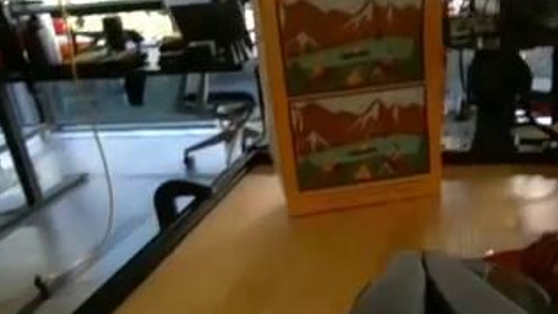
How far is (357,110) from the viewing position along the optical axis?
68.0cm

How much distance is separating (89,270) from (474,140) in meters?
2.040

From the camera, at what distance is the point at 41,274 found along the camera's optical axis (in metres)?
2.503

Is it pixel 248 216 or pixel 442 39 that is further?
pixel 248 216

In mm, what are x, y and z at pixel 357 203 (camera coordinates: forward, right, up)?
(715, 100, -59)

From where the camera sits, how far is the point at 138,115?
3.994 meters

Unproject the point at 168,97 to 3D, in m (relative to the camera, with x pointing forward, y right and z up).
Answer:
(3.779, -0.682, 0.372)

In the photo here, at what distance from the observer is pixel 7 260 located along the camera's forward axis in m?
2.674

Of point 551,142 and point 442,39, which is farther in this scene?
point 551,142

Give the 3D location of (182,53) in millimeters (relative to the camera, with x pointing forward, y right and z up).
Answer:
(2240, -352, 388)

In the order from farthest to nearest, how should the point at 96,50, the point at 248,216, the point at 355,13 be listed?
the point at 96,50 → the point at 248,216 → the point at 355,13

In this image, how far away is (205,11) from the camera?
236.6 cm

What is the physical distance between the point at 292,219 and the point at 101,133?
3.694 metres

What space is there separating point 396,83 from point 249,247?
25.7 cm

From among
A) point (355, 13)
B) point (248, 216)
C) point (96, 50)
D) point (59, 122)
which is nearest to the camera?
point (355, 13)

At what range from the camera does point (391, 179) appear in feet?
2.320

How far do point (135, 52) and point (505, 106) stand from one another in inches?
75.64

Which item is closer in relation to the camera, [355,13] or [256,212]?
[355,13]

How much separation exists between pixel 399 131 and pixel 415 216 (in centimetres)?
10.5

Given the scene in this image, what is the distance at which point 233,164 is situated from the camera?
0.875 m

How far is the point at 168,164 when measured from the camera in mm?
3546

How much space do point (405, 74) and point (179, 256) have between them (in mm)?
335

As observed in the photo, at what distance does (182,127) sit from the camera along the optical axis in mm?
3998
